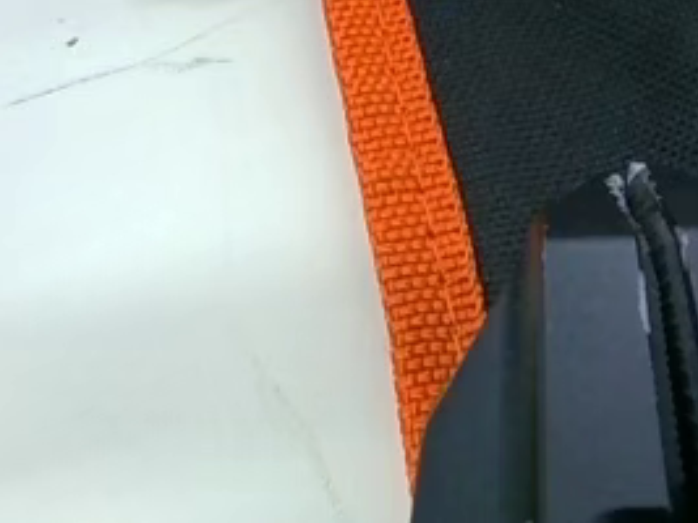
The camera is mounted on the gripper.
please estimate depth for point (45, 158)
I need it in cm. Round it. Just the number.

13

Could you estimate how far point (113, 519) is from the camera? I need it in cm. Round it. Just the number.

11

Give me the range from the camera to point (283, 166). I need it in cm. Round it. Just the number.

12

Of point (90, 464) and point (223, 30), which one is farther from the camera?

point (223, 30)

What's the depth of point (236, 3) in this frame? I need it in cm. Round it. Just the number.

14

